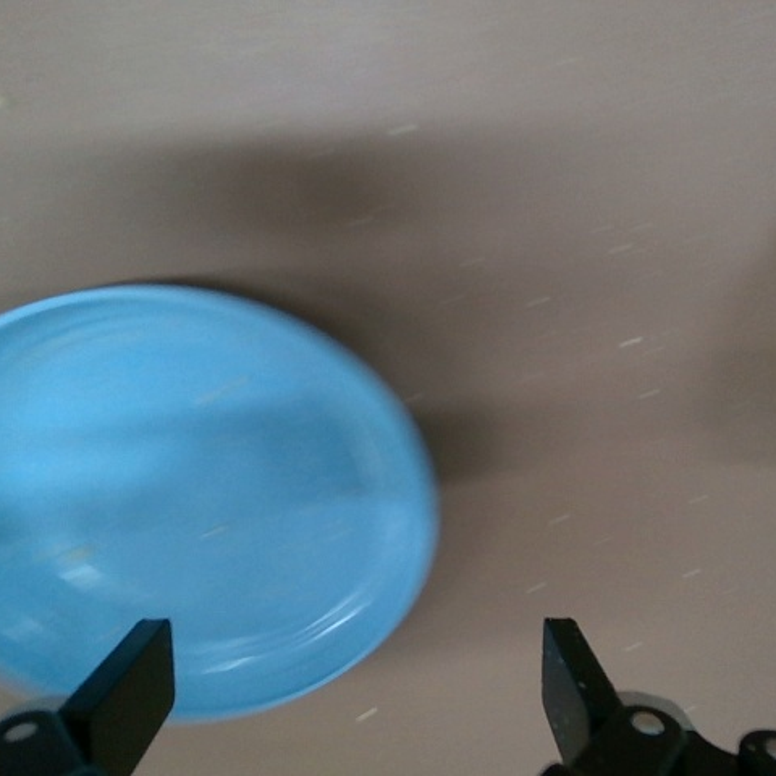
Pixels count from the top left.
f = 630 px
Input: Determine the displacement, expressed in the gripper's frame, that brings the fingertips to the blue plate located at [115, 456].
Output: 4.0 inches to the left, then 1.2 inches up, then 3.4 inches forward
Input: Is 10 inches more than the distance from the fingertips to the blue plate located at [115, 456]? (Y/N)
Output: Y
